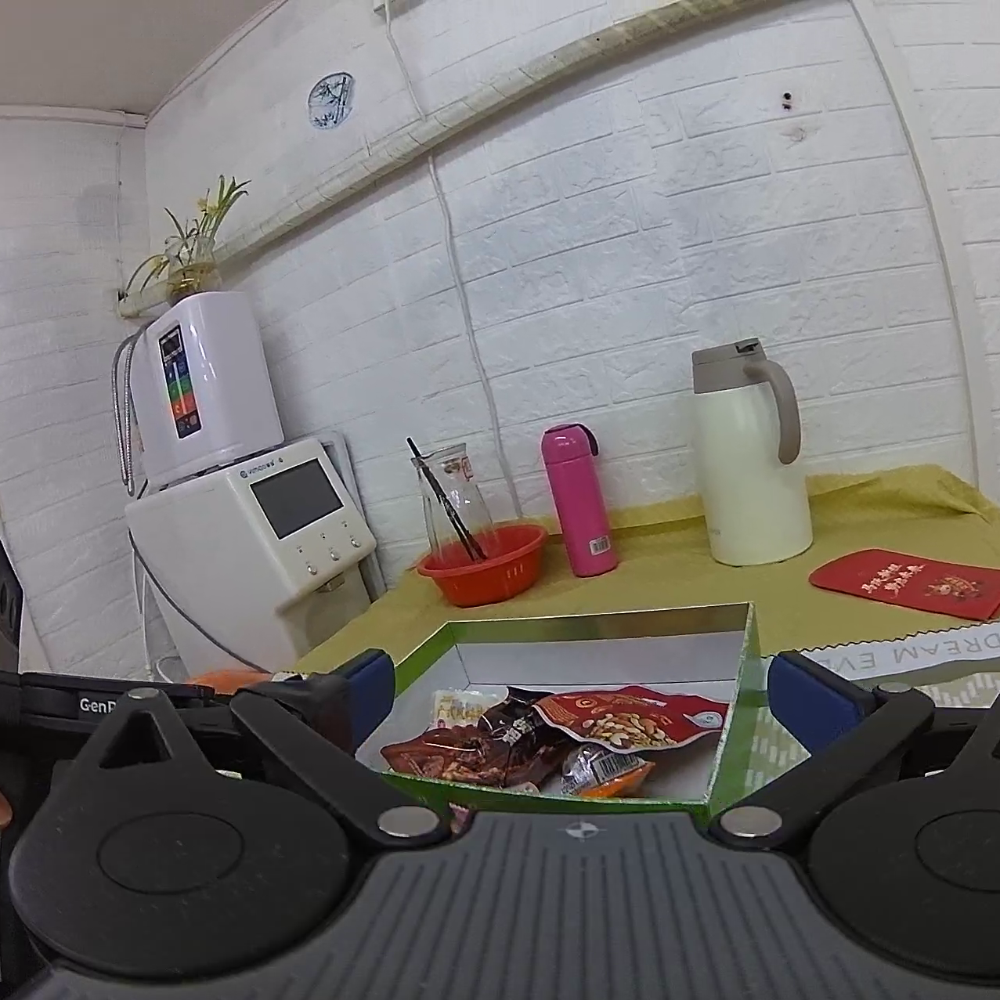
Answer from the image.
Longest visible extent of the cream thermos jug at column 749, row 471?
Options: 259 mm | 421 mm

259 mm

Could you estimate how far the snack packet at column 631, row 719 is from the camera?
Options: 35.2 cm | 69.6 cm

35.2 cm

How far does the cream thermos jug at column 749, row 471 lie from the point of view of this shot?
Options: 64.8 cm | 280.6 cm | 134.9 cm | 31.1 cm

64.8 cm

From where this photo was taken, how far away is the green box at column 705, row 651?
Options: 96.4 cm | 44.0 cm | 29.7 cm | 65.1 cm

44.0 cm

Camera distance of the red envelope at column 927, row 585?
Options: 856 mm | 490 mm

490 mm

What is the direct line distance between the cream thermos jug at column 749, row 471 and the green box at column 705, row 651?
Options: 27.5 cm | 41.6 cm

27.5 cm

